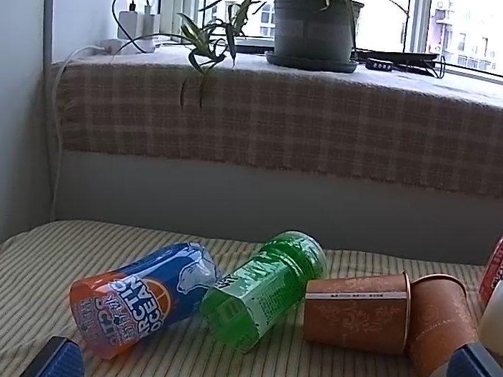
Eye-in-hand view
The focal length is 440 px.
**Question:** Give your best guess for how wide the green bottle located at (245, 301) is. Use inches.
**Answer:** 2 inches

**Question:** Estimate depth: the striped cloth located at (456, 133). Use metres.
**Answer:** 0.55 metres

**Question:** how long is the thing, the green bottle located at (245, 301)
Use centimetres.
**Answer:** 13 centimetres

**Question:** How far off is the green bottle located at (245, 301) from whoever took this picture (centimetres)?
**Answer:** 33 centimetres

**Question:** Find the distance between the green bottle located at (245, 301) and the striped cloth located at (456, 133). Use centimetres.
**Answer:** 40 centimetres

